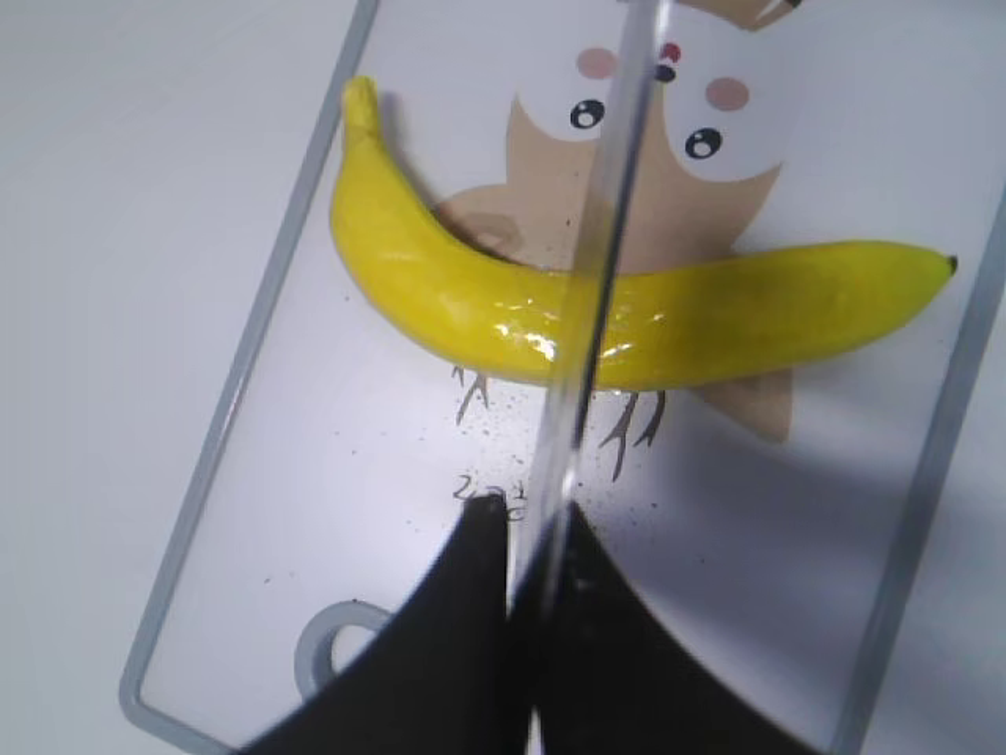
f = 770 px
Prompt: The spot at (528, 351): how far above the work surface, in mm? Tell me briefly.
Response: Measured up from the work surface, the spot at (528, 351) is at 41 millimeters.

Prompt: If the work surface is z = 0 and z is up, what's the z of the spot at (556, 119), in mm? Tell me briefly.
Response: Measured up from the work surface, the spot at (556, 119) is at 0 millimeters.

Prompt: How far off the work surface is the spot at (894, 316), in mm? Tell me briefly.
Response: Relative to the work surface, the height of the spot at (894, 316) is 35 millimeters.

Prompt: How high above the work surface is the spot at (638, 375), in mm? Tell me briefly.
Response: The spot at (638, 375) is 38 millimeters above the work surface.

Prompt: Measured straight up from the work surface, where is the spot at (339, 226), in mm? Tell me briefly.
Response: The spot at (339, 226) is 32 millimeters above the work surface.

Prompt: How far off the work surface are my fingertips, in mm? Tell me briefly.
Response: The fingertips are 129 millimeters off the work surface.

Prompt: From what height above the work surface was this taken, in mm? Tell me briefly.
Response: The camera is 249 millimeters above the work surface.

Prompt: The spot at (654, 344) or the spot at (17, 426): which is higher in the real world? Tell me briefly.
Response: Of the spot at (654, 344) and the spot at (17, 426), the spot at (654, 344) is higher.

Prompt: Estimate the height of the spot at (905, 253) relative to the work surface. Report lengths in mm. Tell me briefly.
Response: The spot at (905, 253) is 30 millimeters above the work surface.

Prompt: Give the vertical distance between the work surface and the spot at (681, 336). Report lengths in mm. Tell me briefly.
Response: Relative to the work surface, the height of the spot at (681, 336) is 42 millimeters.

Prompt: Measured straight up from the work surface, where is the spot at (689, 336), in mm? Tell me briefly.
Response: Measured up from the work surface, the spot at (689, 336) is at 42 millimeters.

